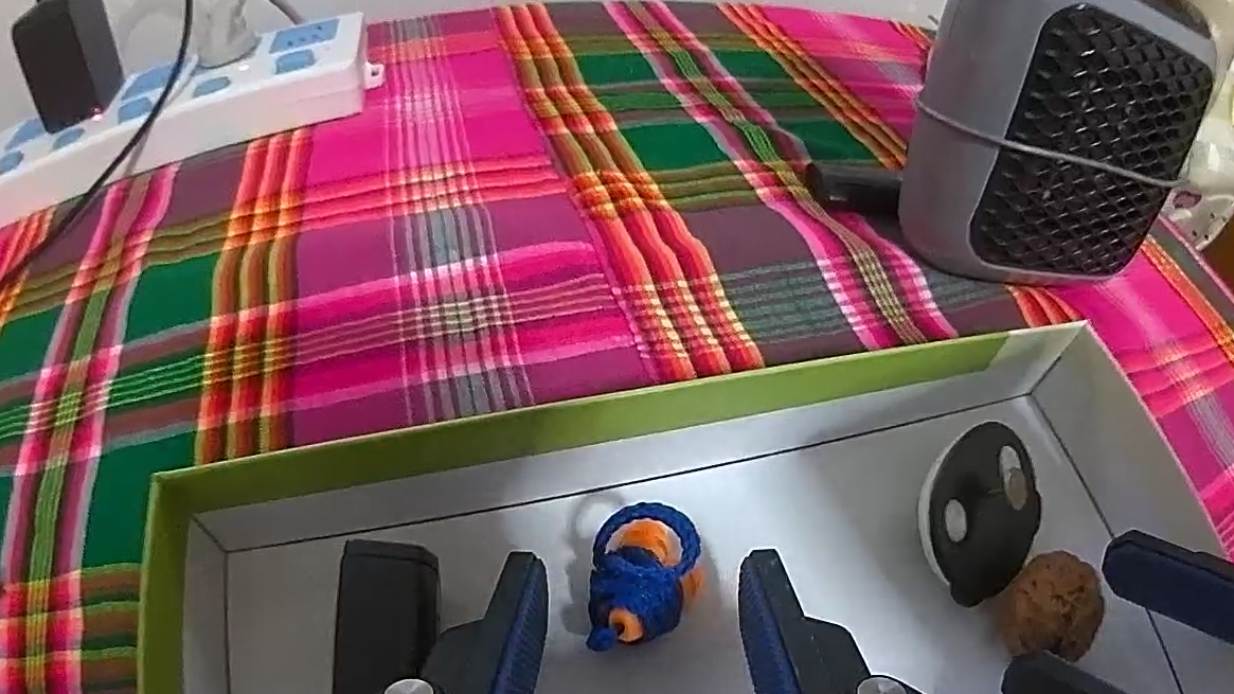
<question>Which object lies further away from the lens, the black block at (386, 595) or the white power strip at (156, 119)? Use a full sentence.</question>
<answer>In this photo, of the black block at (386, 595) and the white power strip at (156, 119), the more distant one is the white power strip.</answer>
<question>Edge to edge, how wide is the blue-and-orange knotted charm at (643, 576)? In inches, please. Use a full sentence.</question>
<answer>The real-world width of the blue-and-orange knotted charm at (643, 576) is close to 0.8 in.</answer>
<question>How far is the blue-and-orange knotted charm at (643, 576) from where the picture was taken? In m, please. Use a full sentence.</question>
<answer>Along the camera's viewing axis, the blue-and-orange knotted charm at (643, 576) is 0.120 m out.</answer>
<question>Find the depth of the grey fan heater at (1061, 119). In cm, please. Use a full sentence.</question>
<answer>The distance between the lens and the grey fan heater at (1061, 119) is 15.3 cm.</answer>
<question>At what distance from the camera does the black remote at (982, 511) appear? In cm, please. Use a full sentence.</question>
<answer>Relative to the camera, the black remote at (982, 511) sits at a depth of 13.4 cm.</answer>
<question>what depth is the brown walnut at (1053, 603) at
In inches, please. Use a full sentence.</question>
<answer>In camera coordinates, the brown walnut at (1053, 603) has a depth of 4.7 in.</answer>
